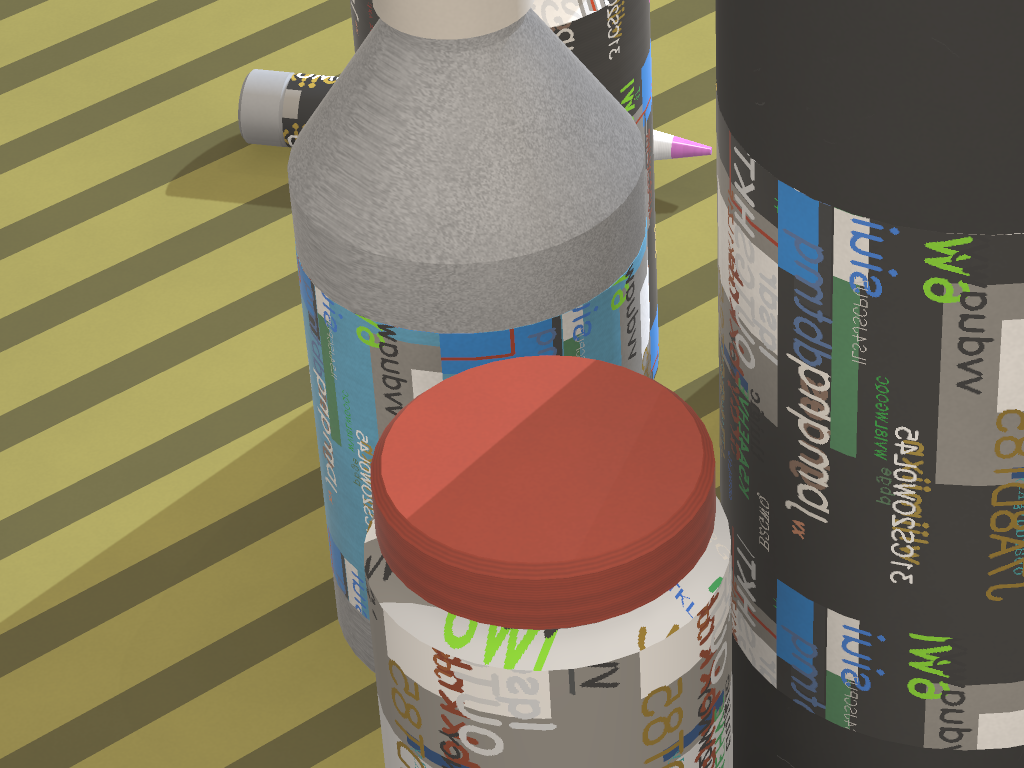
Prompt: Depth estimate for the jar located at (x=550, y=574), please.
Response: 51.8cm

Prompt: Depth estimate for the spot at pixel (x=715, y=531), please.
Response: 54.9cm

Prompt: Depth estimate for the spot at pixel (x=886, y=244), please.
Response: 51.0cm

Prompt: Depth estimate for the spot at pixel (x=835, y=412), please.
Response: 53.8cm

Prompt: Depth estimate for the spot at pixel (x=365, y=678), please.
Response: 65.6cm

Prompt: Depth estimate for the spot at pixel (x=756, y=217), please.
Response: 53.0cm

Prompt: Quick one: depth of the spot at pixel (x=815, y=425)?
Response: 54.3cm

